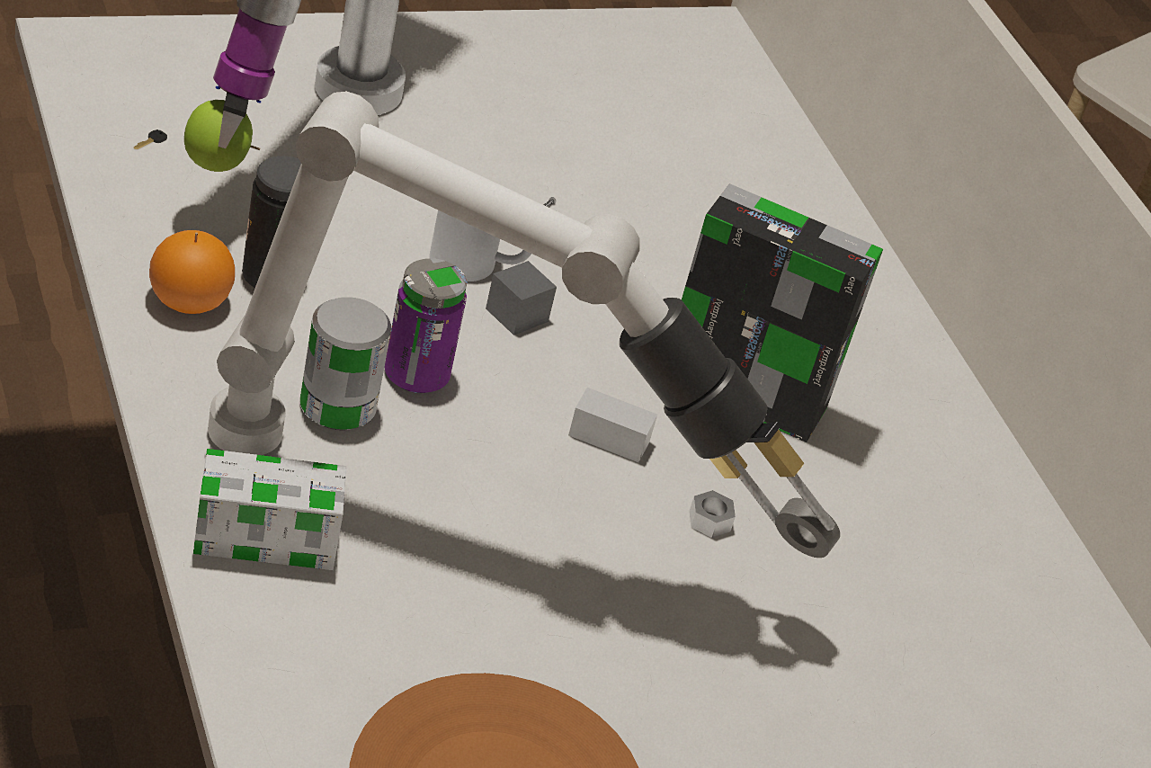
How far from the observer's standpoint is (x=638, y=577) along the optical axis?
2.115 meters

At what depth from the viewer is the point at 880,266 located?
8.376 feet

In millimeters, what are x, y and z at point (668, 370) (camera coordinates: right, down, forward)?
(78, -12, 1933)

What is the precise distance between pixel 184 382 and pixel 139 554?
882 millimetres

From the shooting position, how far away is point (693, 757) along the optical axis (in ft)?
6.448

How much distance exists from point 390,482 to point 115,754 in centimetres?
81.4

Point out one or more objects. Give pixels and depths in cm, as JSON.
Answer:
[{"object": "nut", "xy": [715, 507], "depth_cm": 219.4}, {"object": "block", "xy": [612, 424], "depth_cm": 221.6}]

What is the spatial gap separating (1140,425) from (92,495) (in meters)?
1.502

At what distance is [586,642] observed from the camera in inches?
80.39

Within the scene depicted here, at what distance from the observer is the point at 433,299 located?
7.108ft

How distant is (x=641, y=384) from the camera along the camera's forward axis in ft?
7.619

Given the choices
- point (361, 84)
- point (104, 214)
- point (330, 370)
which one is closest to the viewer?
point (330, 370)

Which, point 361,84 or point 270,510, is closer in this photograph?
point 270,510

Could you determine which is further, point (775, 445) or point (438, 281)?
point (438, 281)

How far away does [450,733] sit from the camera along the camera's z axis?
1.927 m

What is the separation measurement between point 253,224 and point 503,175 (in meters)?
0.371

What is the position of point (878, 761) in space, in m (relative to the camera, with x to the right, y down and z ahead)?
(0.264, 0.329, 2.003)

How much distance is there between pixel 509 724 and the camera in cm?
194.5
